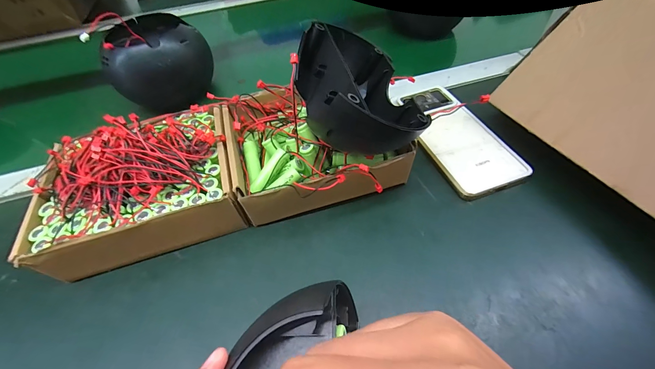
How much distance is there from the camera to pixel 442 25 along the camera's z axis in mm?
477

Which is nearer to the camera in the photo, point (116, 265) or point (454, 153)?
point (116, 265)

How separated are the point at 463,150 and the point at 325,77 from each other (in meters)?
0.164

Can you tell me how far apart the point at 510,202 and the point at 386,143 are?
0.140 metres

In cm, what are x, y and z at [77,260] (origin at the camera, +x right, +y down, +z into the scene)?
(-20.4, 6.2, 22.9)

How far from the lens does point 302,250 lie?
25.1 cm

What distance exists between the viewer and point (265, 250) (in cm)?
25.7

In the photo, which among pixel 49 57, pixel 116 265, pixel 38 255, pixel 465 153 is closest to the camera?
pixel 38 255

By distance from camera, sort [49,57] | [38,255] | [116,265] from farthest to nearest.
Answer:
[49,57] > [116,265] > [38,255]

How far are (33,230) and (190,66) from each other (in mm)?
255

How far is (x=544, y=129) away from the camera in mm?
265

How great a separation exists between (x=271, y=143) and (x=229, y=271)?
125mm

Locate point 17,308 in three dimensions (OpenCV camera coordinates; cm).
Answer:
(-26.7, 10.7, 24.2)

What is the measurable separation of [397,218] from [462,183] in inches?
2.88

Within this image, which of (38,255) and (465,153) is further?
(465,153)

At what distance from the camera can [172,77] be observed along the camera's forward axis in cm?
36.1

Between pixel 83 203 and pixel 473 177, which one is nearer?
pixel 83 203

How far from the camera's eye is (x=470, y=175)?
276mm

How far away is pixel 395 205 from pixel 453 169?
7.0 cm

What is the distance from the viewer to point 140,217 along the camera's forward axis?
0.741 feet

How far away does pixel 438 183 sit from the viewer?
0.287 meters

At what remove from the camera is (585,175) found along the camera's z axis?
0.791 feet

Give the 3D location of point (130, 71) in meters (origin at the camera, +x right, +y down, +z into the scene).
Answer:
(-0.240, -0.138, 0.342)
